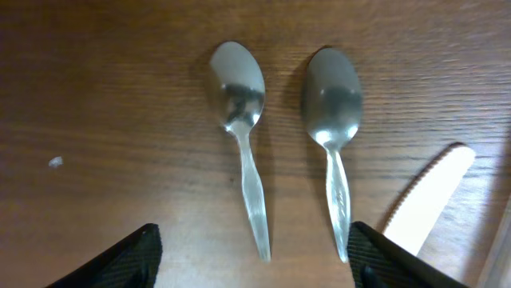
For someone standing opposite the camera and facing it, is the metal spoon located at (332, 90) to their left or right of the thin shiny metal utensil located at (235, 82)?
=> left
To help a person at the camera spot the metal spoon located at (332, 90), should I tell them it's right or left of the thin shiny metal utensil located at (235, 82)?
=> right
